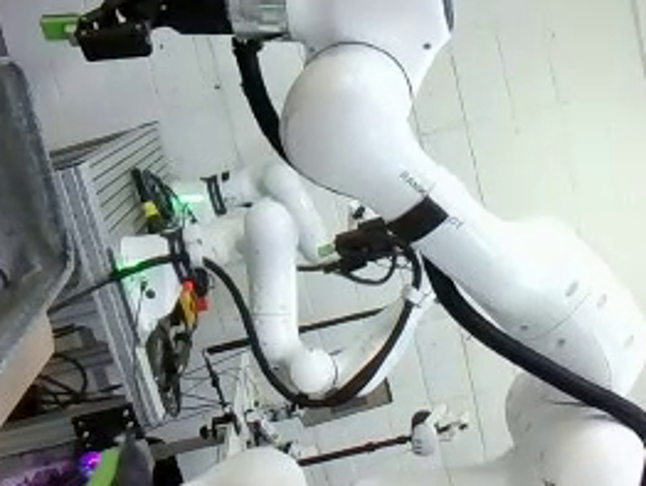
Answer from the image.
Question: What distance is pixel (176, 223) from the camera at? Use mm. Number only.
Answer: 2239

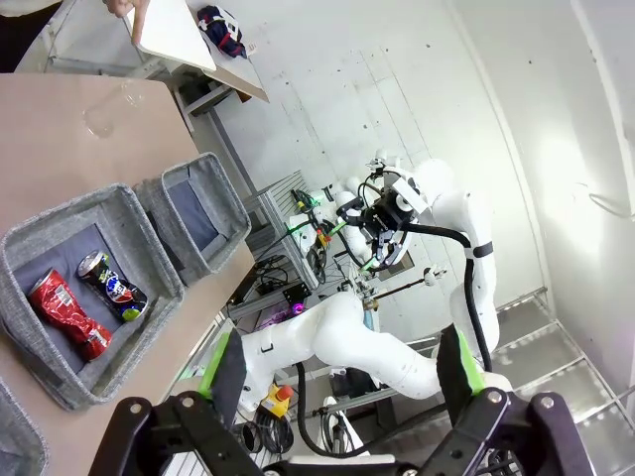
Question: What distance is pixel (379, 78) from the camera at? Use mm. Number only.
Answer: 3187

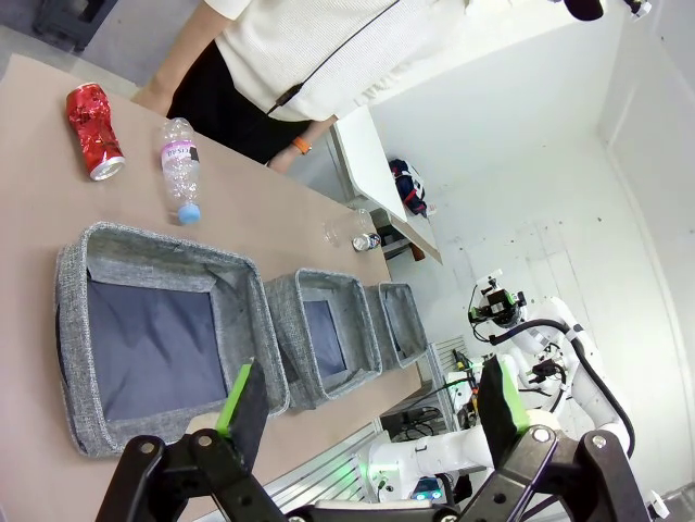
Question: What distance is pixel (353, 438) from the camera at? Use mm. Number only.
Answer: 1028

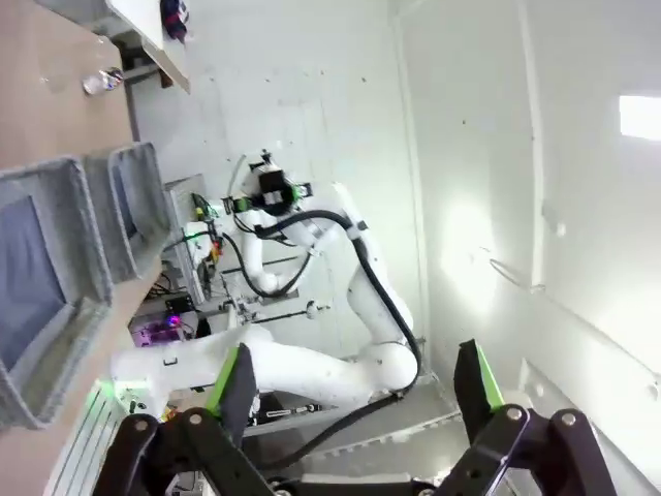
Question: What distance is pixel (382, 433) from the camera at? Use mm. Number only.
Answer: 3291

